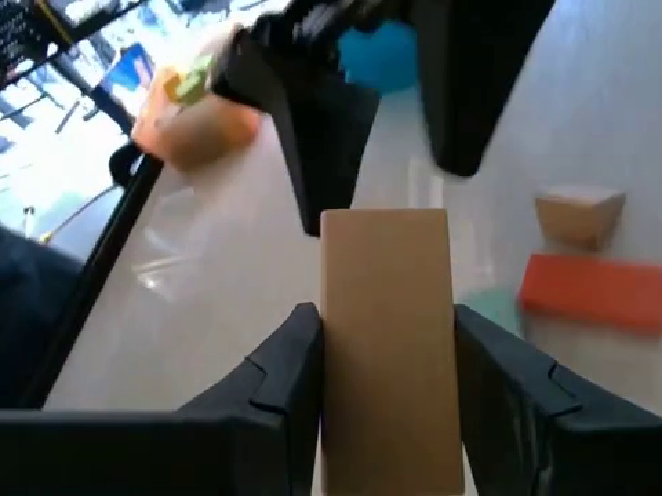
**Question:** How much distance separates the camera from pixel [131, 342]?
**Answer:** The depth of pixel [131, 342] is 38.0 centimetres.

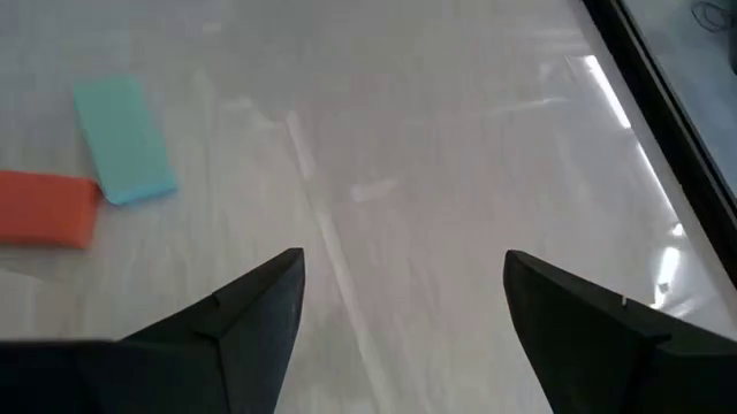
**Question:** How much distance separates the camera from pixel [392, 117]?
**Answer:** The depth of pixel [392, 117] is 24.7 centimetres.

